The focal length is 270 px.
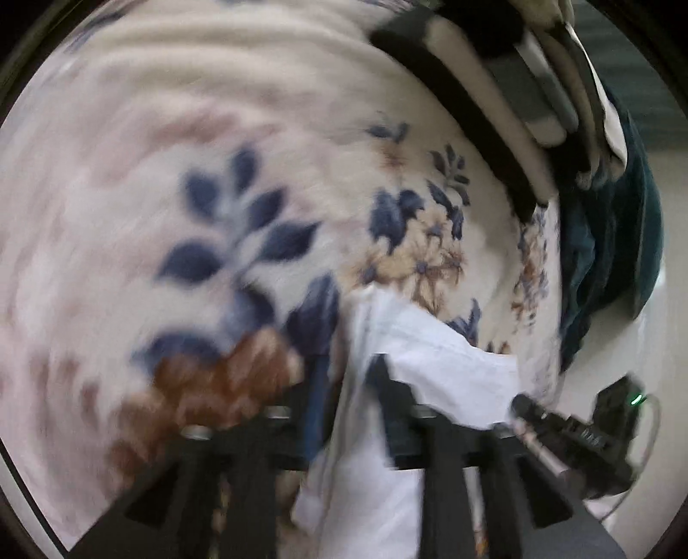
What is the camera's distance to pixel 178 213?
80 mm

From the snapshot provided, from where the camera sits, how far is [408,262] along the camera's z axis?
0.491ft

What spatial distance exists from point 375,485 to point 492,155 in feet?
1.07

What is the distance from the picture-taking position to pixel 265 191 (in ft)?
0.33

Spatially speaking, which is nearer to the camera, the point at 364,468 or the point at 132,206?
the point at 132,206

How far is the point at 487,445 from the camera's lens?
2.49 inches

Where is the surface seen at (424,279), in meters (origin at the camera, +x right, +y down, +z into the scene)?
(0.049, -0.006, 0.160)

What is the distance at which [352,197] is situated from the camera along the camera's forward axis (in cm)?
12.5

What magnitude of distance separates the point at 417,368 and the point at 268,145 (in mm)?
146

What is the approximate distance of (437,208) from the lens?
0.17 meters

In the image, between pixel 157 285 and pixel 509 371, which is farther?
pixel 509 371

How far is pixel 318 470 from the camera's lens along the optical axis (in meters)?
0.12

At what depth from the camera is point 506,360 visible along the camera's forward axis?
0.779ft

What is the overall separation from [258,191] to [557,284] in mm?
599

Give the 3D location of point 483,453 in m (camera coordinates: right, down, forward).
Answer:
(0.043, 0.052, 0.063)

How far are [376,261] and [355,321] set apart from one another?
0.109 ft
